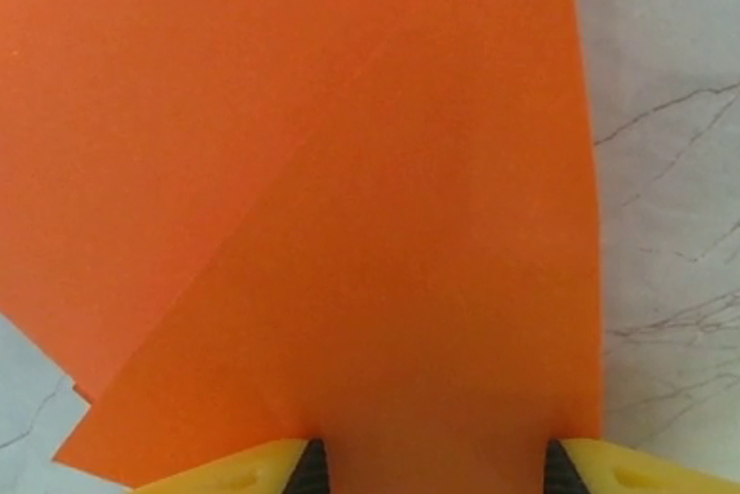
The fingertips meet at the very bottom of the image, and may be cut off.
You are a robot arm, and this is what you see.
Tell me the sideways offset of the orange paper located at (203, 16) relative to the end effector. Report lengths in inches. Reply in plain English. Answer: Looks like 1.3 inches to the left.
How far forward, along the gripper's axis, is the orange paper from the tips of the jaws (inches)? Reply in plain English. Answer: Something like 1.6 inches.
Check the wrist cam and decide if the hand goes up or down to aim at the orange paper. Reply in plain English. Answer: It's up.
